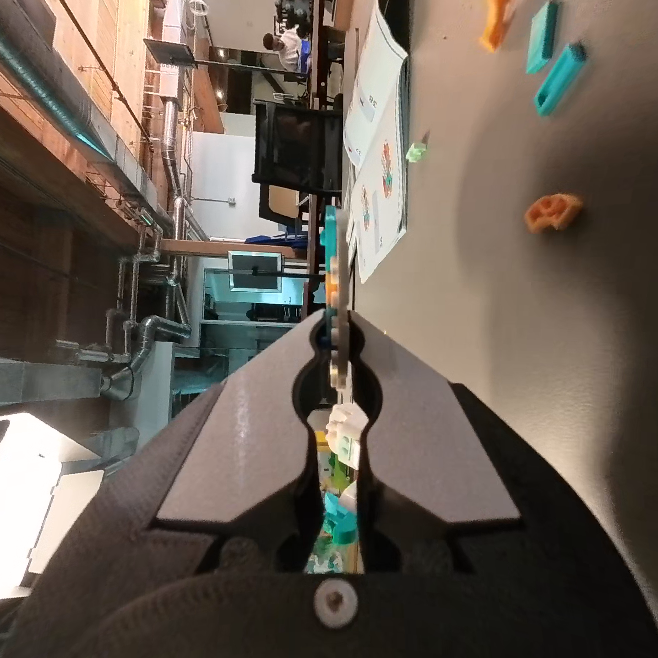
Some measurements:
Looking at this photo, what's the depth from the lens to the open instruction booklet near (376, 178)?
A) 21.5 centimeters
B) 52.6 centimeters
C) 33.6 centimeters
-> C
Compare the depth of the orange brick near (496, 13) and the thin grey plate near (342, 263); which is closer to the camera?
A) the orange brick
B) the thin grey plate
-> B
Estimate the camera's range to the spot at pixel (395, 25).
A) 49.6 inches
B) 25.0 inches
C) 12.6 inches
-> C
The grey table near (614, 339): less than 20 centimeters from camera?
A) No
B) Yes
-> B
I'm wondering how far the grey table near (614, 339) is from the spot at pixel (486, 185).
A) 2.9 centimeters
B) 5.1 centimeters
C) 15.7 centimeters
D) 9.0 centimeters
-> D
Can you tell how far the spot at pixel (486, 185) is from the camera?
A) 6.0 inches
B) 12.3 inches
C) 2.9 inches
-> A
